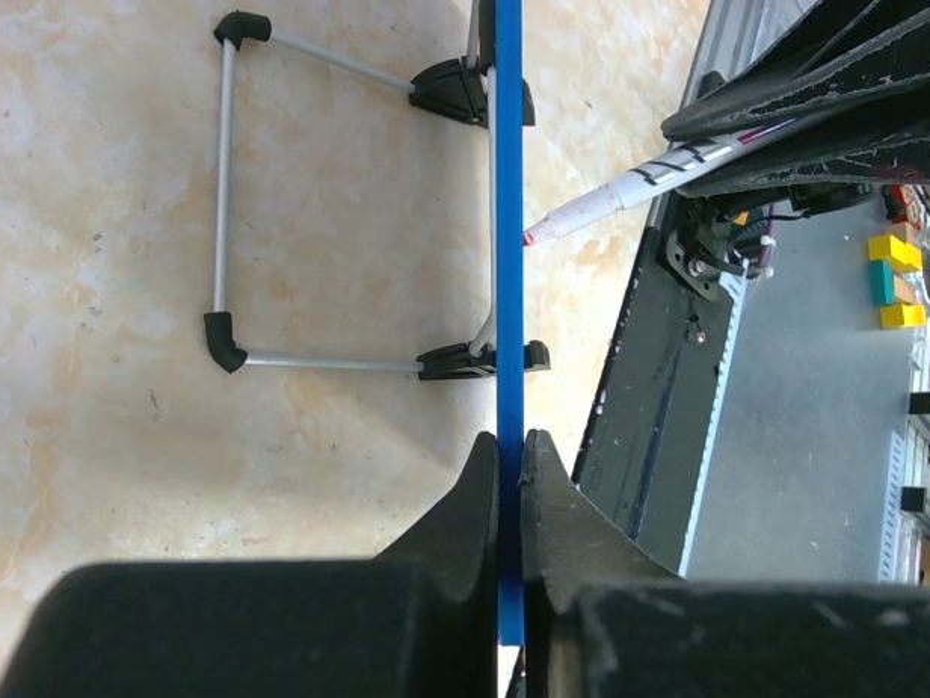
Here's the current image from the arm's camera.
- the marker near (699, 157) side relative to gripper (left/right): right
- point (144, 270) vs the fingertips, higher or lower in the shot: higher
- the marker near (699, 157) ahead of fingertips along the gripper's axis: 79 millimetres
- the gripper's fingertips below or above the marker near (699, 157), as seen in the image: below
